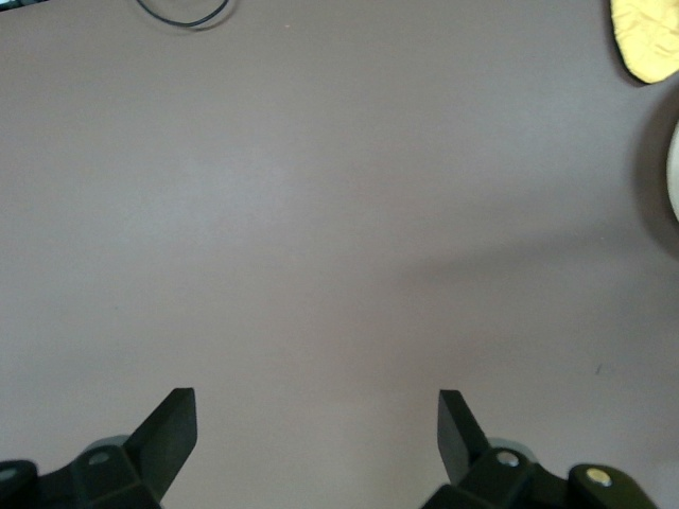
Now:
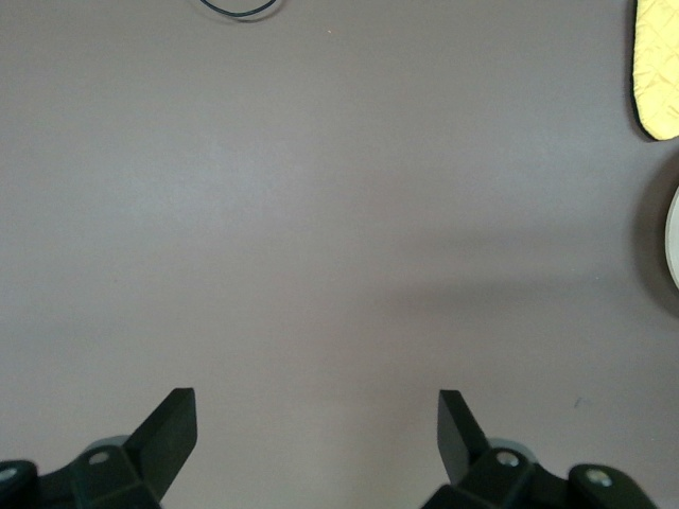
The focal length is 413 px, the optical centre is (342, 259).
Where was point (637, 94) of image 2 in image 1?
[619, 39]
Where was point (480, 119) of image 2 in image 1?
[455, 91]
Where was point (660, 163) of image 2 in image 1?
[654, 107]
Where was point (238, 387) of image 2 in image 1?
[251, 396]
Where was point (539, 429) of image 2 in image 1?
[561, 401]
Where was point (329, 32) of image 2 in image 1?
[286, 26]
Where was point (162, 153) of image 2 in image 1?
[141, 175]
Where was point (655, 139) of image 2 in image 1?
[645, 83]
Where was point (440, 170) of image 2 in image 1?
[421, 150]
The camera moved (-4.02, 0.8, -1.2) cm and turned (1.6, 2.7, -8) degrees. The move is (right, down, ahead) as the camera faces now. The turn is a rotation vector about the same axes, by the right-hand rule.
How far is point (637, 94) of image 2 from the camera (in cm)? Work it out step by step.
Match in image 1: (619, 39)
Lens distortion: small
Corrected for the turn = (619, 39) rotated by (-1.6, -2.7, 8) degrees = (614, 97)
Parallax in x = 614 − 637 = -23 px
Pixels from centre = 614 − 342 = 272 px
Depth = (focal length × move right − pixels from centre × move ahead) ÷ parallax = (413 × (-4.02) − 272 × (-1.2)) ÷ (-23) = (-1660.26 − (-326.4)) ÷ (-23) = -1333.86 ÷ (-23) = 58.0 cm
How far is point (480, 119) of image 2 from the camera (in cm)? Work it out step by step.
Match in image 1: (455, 91)
Lens distortion: small
Corrected for the turn = (455, 91) rotated by (-1.6, -2.7, 8) degrees = (454, 122)
Parallax in x = 454 − 480 = -26 px
Pixels from centre = 454 − 342 = 112 px
Depth = (focal length × move right − pixels from centre × move ahead) ÷ parallax = (413 × (-4.02) − 112 × (-1.2)) ÷ (-26) = (-1660.26 − (-134.4)) ÷ (-26) = -1525.86 ÷ (-26) = 58.7 cm
